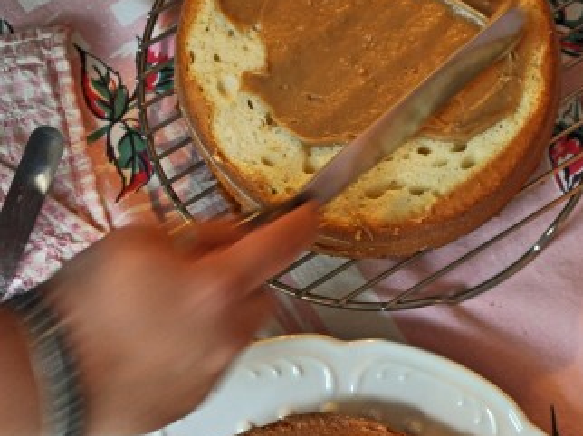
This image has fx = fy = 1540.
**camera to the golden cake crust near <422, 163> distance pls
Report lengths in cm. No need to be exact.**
80 cm

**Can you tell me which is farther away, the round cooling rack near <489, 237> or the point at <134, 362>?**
The round cooling rack near <489, 237>

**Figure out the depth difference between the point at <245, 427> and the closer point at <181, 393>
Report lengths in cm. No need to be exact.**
11 cm

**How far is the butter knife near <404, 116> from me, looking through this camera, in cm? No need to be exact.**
77 cm

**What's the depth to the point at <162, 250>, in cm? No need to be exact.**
68 cm

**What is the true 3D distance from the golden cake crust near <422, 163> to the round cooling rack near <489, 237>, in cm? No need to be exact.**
7 cm

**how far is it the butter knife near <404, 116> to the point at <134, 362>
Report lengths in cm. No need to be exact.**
19 cm

